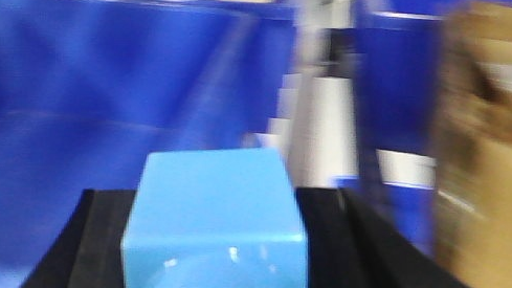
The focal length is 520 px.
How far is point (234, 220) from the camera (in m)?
0.085
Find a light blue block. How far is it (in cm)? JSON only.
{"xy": [216, 242], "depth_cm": 8.1}
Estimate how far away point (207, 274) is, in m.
0.080
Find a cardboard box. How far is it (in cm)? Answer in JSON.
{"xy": [492, 116], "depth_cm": 29.9}
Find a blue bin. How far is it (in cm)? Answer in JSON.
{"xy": [24, 98], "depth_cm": 62.8}
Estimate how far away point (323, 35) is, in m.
1.006
